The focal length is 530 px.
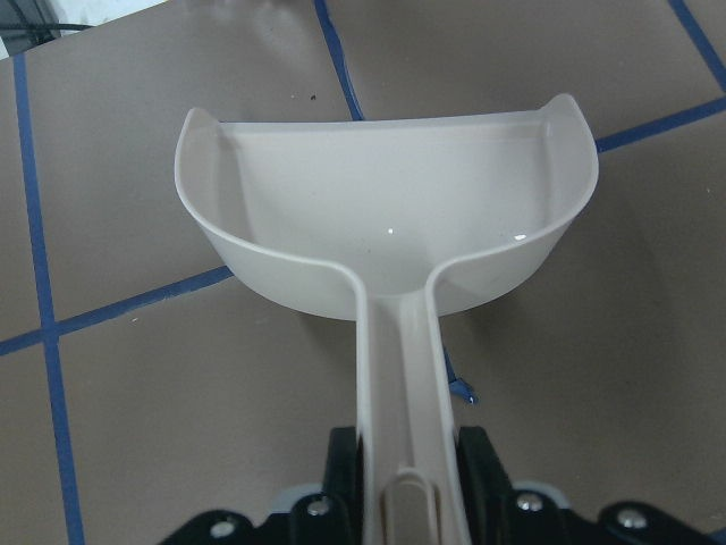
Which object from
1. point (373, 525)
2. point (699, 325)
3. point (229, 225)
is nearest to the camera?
point (373, 525)

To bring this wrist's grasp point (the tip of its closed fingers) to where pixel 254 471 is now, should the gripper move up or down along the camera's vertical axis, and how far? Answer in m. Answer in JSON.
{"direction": "down", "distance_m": 0.062}

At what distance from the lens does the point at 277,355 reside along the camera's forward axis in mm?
336

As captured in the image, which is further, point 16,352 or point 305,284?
point 16,352

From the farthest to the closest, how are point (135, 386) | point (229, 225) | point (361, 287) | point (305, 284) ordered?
point (135, 386)
point (229, 225)
point (305, 284)
point (361, 287)

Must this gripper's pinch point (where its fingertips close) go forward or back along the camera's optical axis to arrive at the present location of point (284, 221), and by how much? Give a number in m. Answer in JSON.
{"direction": "forward", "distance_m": 0.110}

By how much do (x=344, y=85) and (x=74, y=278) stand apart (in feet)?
0.774

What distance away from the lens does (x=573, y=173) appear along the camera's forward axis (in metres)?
0.251

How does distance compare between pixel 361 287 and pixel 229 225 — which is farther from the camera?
pixel 229 225

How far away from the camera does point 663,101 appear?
35.5cm

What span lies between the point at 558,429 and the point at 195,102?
0.338 meters

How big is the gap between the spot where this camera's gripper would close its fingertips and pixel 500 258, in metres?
0.084

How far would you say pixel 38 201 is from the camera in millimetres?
388

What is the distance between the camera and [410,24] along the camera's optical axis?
395 millimetres

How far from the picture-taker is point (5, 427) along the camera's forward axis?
343 millimetres

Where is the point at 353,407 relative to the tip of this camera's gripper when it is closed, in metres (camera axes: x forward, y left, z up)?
(0.162, 0.020, -0.024)

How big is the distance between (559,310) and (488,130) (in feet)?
0.394

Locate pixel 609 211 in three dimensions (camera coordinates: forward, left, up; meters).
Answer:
(0.338, -0.156, 0.040)

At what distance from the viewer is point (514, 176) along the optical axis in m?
0.276

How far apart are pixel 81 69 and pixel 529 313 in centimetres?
38.8

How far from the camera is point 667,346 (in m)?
0.311

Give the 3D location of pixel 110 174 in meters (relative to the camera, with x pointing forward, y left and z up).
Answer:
(0.387, 0.188, 0.074)

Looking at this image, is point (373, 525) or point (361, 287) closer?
point (373, 525)

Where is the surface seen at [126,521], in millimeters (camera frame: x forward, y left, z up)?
(318, 145, -150)

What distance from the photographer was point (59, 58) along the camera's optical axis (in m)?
0.423

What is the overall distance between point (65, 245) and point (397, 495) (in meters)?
0.329

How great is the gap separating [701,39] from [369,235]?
0.289 metres
